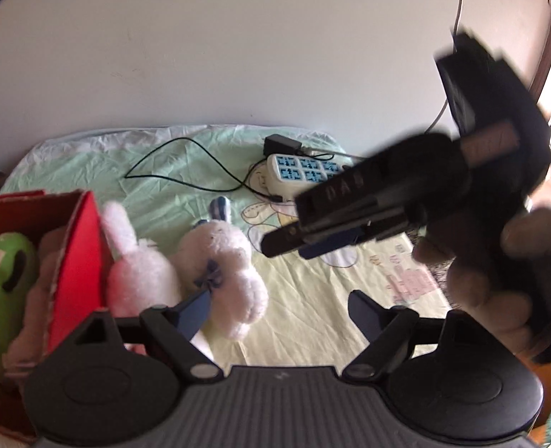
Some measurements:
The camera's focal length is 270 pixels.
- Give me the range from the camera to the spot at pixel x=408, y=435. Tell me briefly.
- The camera is separated from the spot at pixel x=408, y=435 by 3.5 cm.
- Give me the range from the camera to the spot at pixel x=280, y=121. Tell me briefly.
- The camera is separated from the spot at pixel x=280, y=121 by 59.9 cm.
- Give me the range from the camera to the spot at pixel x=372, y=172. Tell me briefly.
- The camera is separated from the spot at pixel x=372, y=172 by 9.9 cm.
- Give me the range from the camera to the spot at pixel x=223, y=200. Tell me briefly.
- The camera is separated from the spot at pixel x=223, y=200 by 30.8 cm.
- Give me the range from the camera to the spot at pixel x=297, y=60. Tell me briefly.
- The camera is separated from the spot at pixel x=297, y=60 by 50.1 cm.
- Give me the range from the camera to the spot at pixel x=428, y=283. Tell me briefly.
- The camera is separated from the spot at pixel x=428, y=283 by 33.8 cm.
